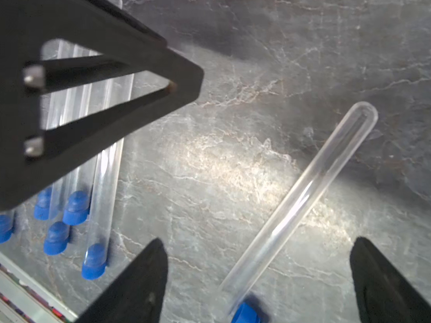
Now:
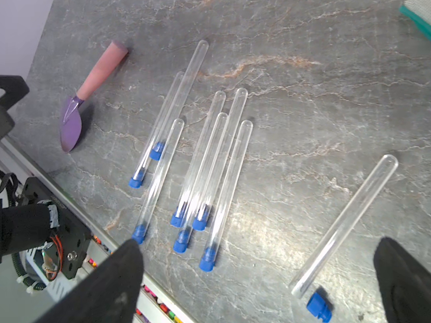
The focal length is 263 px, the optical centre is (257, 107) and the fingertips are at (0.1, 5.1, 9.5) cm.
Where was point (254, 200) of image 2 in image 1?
[151, 176]
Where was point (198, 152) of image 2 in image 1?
[57, 105]
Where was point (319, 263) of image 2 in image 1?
[255, 267]
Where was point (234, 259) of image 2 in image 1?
[132, 257]
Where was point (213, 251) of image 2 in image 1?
[100, 250]
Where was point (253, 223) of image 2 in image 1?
[153, 209]
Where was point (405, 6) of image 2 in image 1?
out of view
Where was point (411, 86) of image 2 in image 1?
out of view
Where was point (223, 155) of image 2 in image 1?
[96, 109]
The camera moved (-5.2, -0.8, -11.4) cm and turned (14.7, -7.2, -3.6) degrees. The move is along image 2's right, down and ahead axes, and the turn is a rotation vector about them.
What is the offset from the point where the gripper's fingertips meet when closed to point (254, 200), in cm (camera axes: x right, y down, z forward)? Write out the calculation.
Same point in image 1: (151, 176)
Lens distortion: small
Corrected for the turn = (151, 176) rotated by (-14.7, 7.2, 3.6) degrees = (173, 243)
Disparity in x = 173 - 254 = -81 px
Pixels from centre = 173 - 257 = -84 px
Depth = (focal length * move right - pixels from centre * move ahead) / disparity = (263 * (-5.2) - (-84) * (-11.4)) / (-81) = (-1367.6 - 957.6) / (-81) = -2325.2 / (-81) = 28.7 cm
Right of the camera ≈ -0.3 cm
Down from the camera ≈ 9.5 cm
Offset = (right, down, depth) - fingertips = (-0.3, 9.5, 28.7) - (0.1, 5.1, 9.5) = (-0.4, 4.4, 19.2) cm
Between the fingers? no
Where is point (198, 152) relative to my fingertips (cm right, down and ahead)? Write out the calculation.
Same point in image 1: (57, 105)
Lens distortion: small
Corrected for the turn = (57, 105) rotated by (-14.7, 7.2, 3.6) degrees = (99, 160)
Disparity in x = 99 - 198 = -99 px
Pixels from centre = 99 - 257 = -158 px
Depth = (focal length * move right - pixels from centre * move ahead) / disparity = (263 * (-5.2) - (-158) * (-11.4)) / (-99) = (-1367.6 - 1801.2) / (-99) = -3168.8 / (-99) = 32.0 cm
Right of the camera ≈ -7.1 cm
Down from the camera ≈ 5.1 cm
Offset = (right, down, depth) - fingertips = (-7.1, 5.1, 32.0) - (0.1, 5.1, 9.5) = (-7.2, 0.0, 22.5) cm
Between the fingers? no
